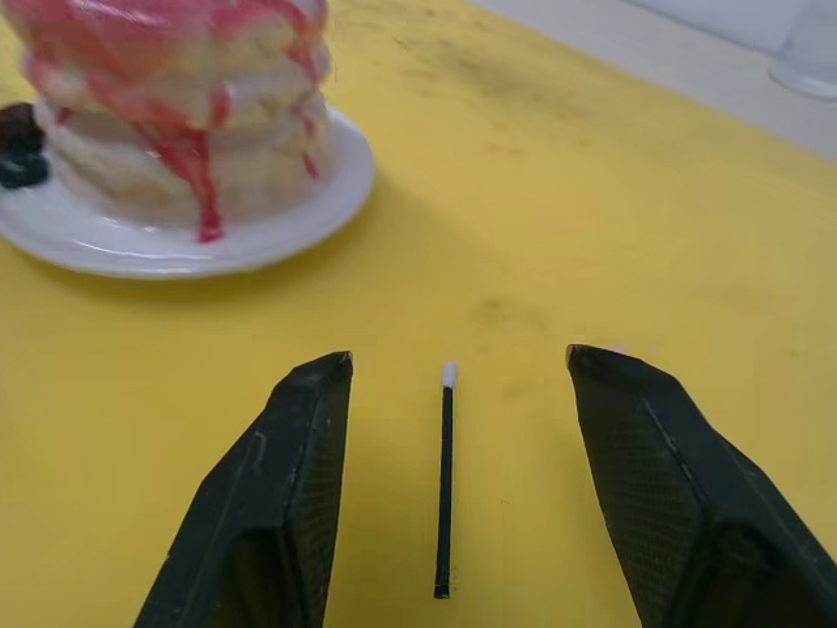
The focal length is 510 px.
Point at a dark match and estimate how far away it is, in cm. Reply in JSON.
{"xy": [445, 483], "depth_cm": 11.3}
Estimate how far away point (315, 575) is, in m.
0.07
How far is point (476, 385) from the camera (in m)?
0.13
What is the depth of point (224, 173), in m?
0.14
